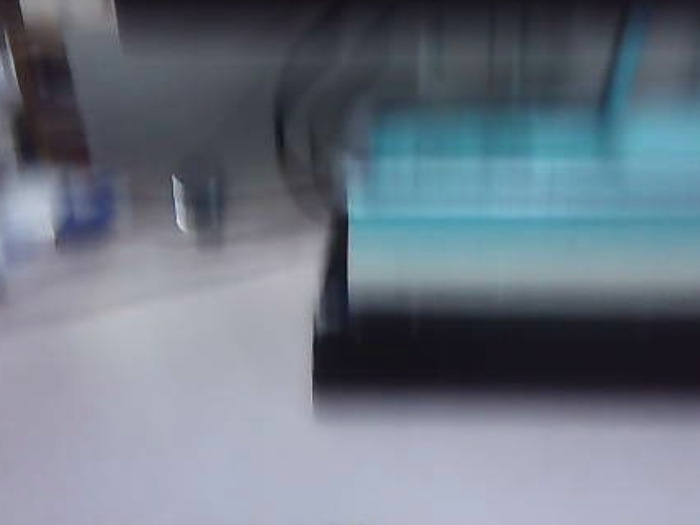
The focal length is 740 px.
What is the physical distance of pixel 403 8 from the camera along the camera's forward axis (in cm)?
42.8

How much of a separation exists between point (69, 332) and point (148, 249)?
0.126 m

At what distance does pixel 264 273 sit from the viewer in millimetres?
577

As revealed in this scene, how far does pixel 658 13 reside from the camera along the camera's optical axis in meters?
0.423

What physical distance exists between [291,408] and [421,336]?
0.086m

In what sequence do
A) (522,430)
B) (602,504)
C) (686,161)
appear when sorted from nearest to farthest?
(602,504) < (522,430) < (686,161)

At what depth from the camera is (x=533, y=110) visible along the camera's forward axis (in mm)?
538

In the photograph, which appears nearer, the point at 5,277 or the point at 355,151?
the point at 355,151

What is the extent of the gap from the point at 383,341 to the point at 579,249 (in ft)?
0.401

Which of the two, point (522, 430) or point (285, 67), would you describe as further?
point (285, 67)

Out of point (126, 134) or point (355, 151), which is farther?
point (126, 134)

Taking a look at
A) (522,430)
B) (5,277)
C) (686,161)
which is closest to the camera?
(522,430)

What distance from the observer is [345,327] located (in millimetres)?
413

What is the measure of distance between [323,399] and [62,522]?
13.9 cm

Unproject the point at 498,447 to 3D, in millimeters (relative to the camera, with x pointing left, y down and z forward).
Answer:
(-78, 97, 388)

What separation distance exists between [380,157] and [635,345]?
7.99 inches

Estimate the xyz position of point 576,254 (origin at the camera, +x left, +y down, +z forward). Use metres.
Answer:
(-0.128, -0.005, 0.411)

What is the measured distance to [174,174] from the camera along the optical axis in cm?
66.6

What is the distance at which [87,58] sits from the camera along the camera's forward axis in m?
0.629

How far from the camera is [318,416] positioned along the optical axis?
42.2 centimetres

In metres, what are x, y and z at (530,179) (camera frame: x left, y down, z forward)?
(-0.111, -0.052, 0.450)

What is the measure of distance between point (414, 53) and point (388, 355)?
0.820 feet

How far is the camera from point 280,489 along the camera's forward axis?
0.374m
